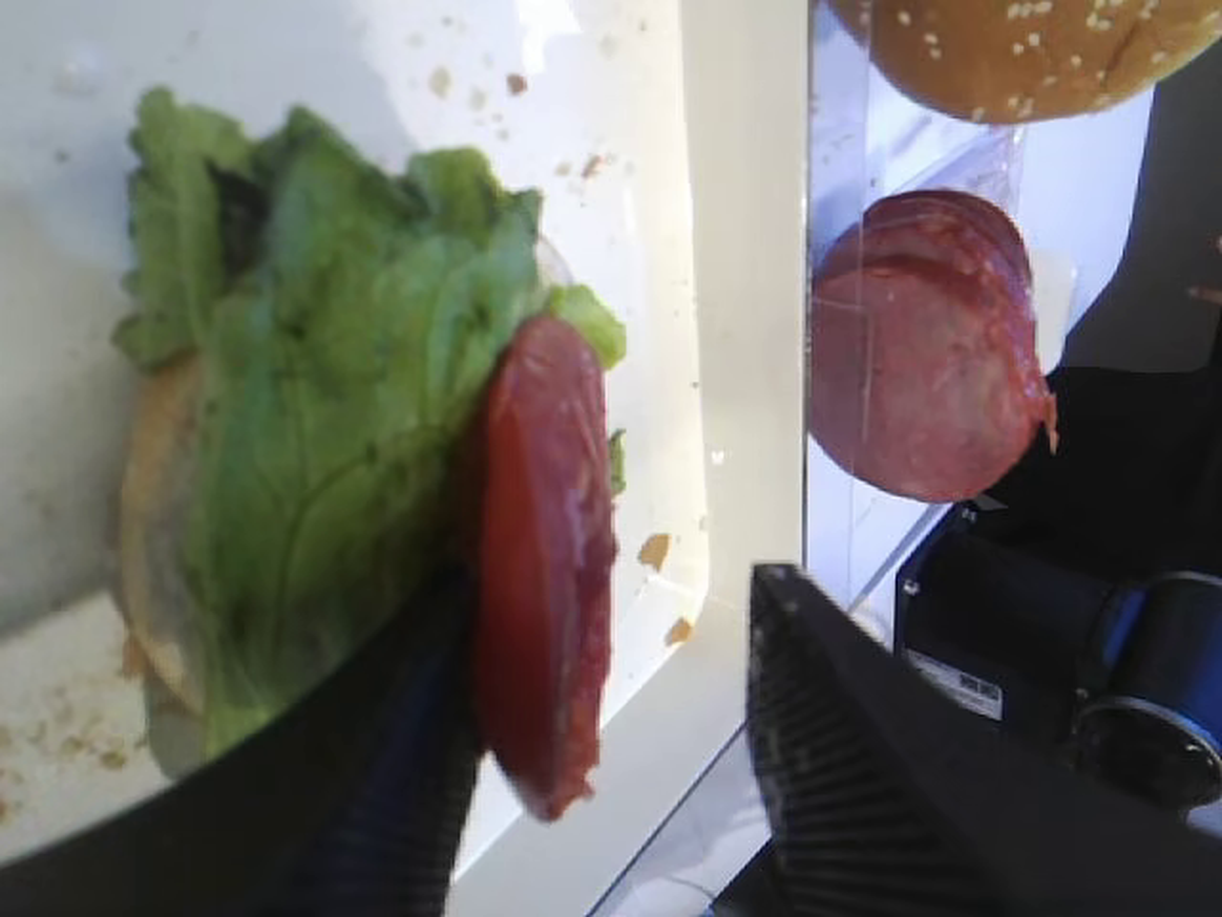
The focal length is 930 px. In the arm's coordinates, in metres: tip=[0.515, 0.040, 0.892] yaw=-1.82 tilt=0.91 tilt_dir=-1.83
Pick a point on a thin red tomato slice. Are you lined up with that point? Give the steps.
Thin red tomato slice: at (545, 535)
Where the gripper would land, going straight down: (349, 511)
Offset right in the picture: about -0.013 m (as if seen from straight overhead; perspective puts the point's pixel right of the landing spot)
Offset up in the picture: about 0.020 m (as if seen from straight overhead; perspective puts the point's pixel below the landing spot)
Picture right, in the arm's axes = (cos(yaw), sin(yaw)) = (cos(-1.82), sin(-1.82)) = (-0.247, -0.969)
Picture up, in the arm's axes = (-sin(yaw), cos(yaw)) = (0.969, -0.247)
Move = offset right * picture right + offset up * picture up = -0.013 * (-0.247, -0.969) + 0.020 * (0.969, -0.247) = (0.023, 0.008) m
New position = tip + move = (0.515, 0.040) + (0.023, 0.008) = (0.538, 0.048) m
Distance to move = sqrt(0.023^2 + 0.008^2) = 0.024 m
Lined up (within 0.02 m)? 0.024 >= 0.02, so no
